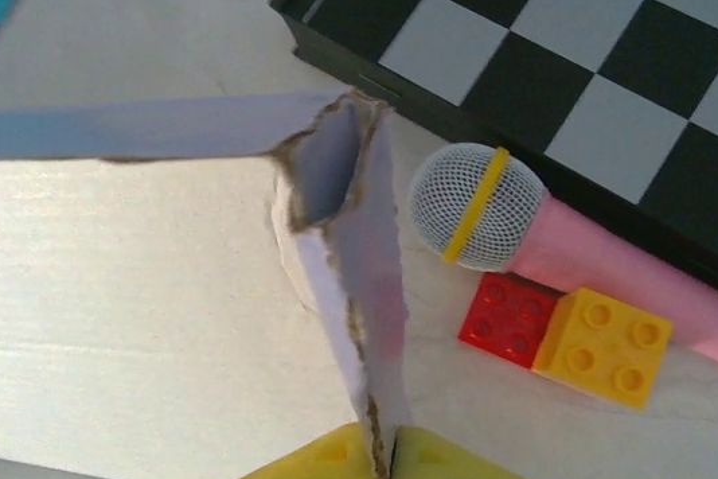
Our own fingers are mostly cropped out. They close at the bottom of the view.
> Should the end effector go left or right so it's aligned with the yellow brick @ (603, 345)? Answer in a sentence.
For alignment with the yellow brick @ (603, 345), the direction of travel is right.
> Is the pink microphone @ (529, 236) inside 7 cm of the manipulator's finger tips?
no
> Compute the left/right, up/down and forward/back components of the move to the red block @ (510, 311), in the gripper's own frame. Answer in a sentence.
The hand-frame displacement from the fingertips to the red block @ (510, 311) is 5 cm to the right, 4 cm down and 12 cm forward.
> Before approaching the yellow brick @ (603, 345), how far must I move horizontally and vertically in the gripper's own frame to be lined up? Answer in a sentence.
Aligning the claw with the yellow brick @ (603, 345) in the end effector's frame takes 7 cm to the right and 3 cm down.
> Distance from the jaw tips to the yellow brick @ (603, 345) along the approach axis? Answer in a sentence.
The along-axis distance from the fingertips to the yellow brick @ (603, 345) works out to 8 cm.
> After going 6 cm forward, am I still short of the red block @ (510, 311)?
yes
